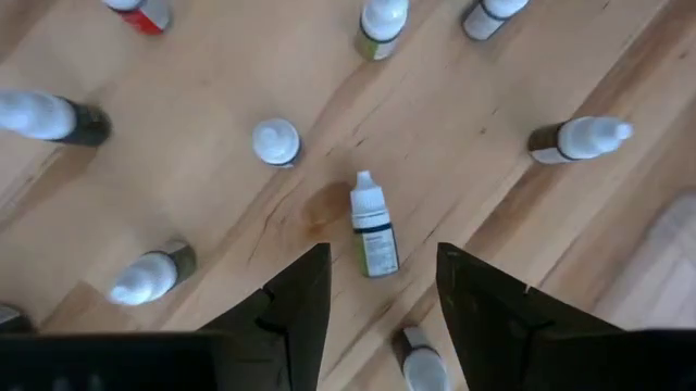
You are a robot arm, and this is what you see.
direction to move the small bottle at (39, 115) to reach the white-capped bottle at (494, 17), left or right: right
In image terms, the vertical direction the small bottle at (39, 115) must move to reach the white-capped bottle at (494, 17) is up.
